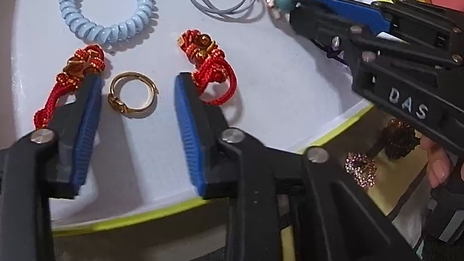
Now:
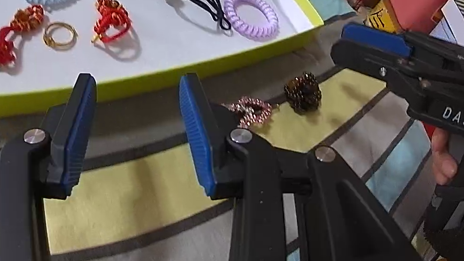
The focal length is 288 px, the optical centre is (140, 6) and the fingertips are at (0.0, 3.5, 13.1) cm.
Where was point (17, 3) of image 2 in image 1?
[61, 38]
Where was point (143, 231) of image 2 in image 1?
out of view
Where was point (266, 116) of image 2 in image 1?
[372, 177]
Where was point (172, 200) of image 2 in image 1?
out of view
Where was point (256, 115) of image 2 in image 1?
[364, 177]
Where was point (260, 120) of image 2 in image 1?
[368, 184]
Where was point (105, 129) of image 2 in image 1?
[205, 226]
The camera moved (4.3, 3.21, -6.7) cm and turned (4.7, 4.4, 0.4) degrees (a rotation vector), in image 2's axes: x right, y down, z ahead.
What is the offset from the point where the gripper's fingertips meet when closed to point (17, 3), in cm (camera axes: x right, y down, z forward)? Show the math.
In image 1: (61, 38)
Lens distortion: small
With the camera's turn undone = (61, 38) rotated by (-4.7, -4.4, -0.4) degrees = (36, 64)
Shift in y = 64 - 3 = 61 px
Pixels from centre = 64 - 6 = 58 px
Depth = (focal length × move down - pixels from centre × move ahead) / shift = (288 × 3.21 - 58 × (-6.7)) / 61 = (924.48 - (-388.6)) / 61 = 1313.08 / 61 = 21.5 cm
Right of the camera ≈ -9.8 cm
Down from the camera ≈ -0.3 cm
From the fingertips = (right, down, depth) - fingertips = (-9.8, -0.3, 21.5) - (0.0, 3.5, 13.1) = (-9.8, -3.8, 8.4) cm
Between the fingers? no
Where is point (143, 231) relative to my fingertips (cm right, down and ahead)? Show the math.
In image 1: out of view, so can't triangulate
Estimated depth ≈ 12.1 cm
Right of the camera ≈ 0.1 cm
Down from the camera ≈ 12.1 cm
From the fingertips = (right, down, depth) - fingertips = (0.1, 12.1, 12.1) - (0.0, 3.5, 13.1) = (0.1, 8.6, -1.0) cm
Between the fingers? no
